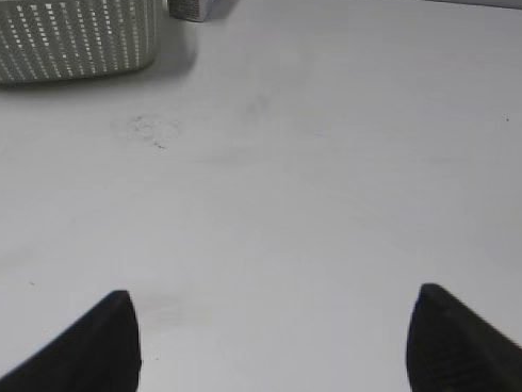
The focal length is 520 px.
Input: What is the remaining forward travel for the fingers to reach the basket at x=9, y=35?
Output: 38.2 cm
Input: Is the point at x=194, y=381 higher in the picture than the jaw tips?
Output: no
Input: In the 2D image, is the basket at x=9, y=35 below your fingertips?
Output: no
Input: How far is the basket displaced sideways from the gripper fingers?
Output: left 22.2 cm
